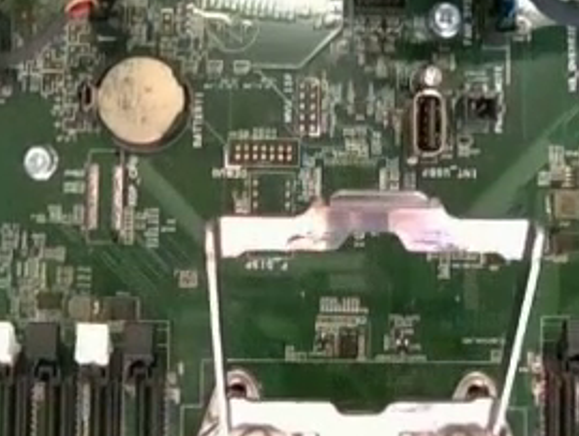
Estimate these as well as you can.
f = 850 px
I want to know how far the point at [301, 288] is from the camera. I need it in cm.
~19.9 centimeters

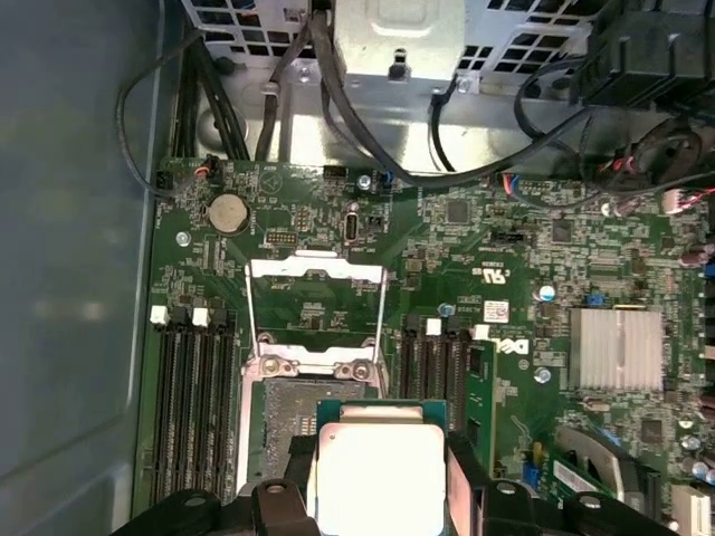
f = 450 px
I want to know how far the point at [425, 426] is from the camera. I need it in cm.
~14.7 centimeters

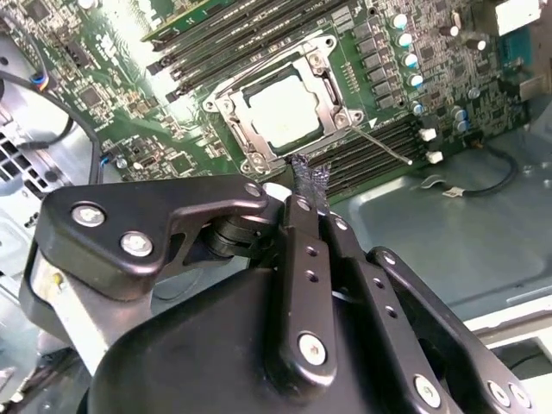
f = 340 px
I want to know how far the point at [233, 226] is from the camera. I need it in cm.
~10.8 centimeters

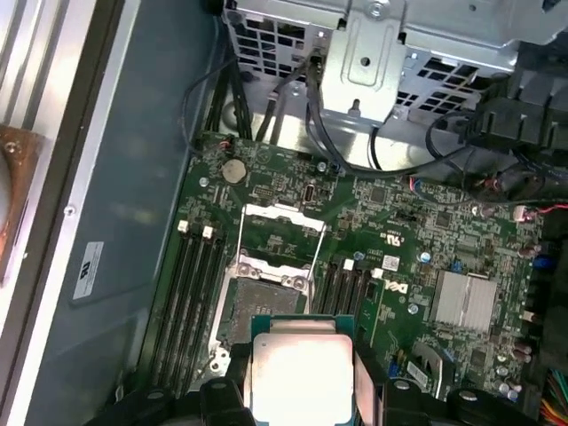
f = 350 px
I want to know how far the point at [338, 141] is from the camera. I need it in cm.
~31.7 centimeters

